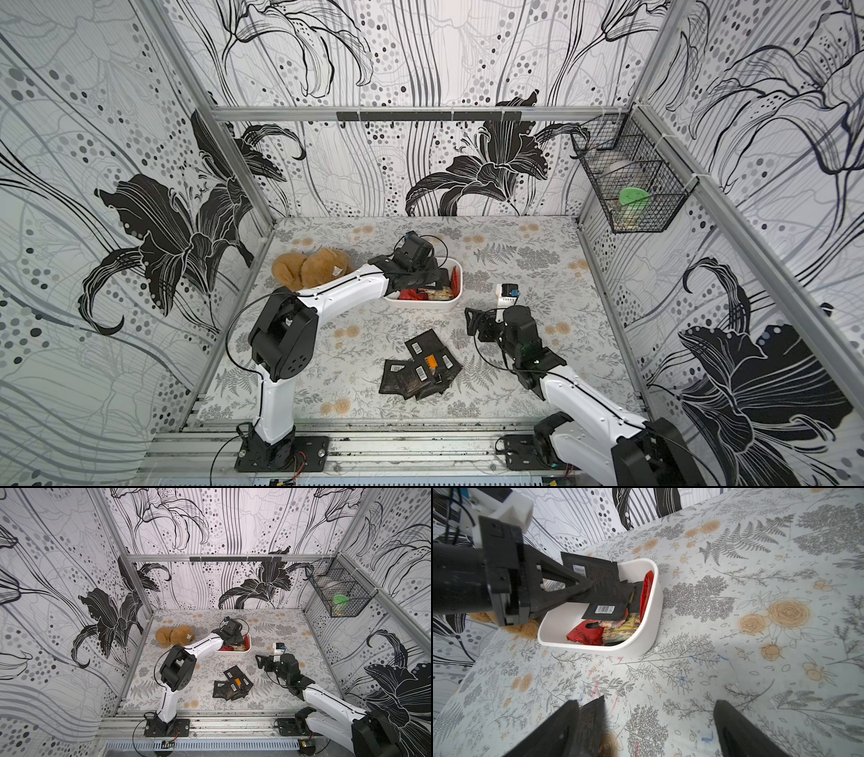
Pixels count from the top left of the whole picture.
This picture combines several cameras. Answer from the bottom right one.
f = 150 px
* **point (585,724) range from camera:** 8.8in
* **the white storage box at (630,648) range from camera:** 8.1in
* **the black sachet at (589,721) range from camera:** 8.8in
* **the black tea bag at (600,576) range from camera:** 9.9in
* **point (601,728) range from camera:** 8.2in
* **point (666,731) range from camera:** 7.2in
